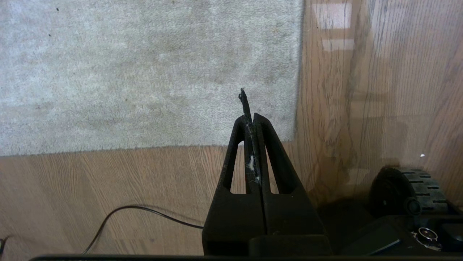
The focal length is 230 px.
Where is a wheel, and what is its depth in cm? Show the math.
Pixel: (404, 186)
Endpoints: (370, 192), (440, 189)
Size in pixels = sqrt((440 - 370)**2 + (192 - 189)**2) = 70 px
Real size ~ 13.4 cm
Distance = focal length * real size / size in pixels = 230 * 13.4 / 70 = 44.0 cm
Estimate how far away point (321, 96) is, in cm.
45.8
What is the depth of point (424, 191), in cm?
41.2
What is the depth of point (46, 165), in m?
0.549
